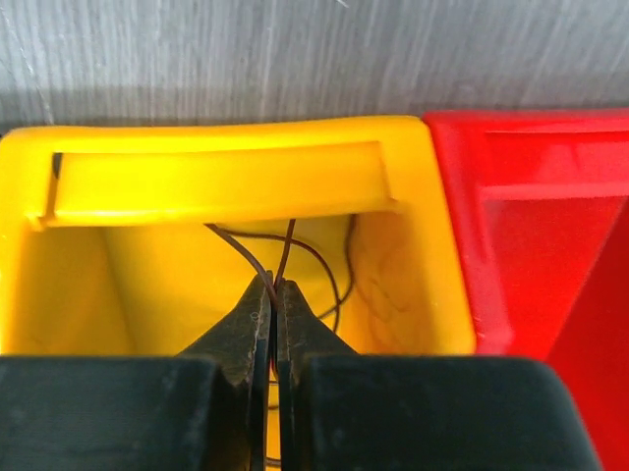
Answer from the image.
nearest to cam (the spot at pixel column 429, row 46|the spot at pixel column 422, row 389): spot at pixel column 422, row 389
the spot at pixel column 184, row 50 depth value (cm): 13.5
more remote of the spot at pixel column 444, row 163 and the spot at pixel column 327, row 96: spot at pixel column 327, row 96
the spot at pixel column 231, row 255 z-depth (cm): 17.7
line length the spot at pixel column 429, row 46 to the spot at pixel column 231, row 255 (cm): 10.9
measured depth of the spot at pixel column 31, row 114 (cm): 13.6
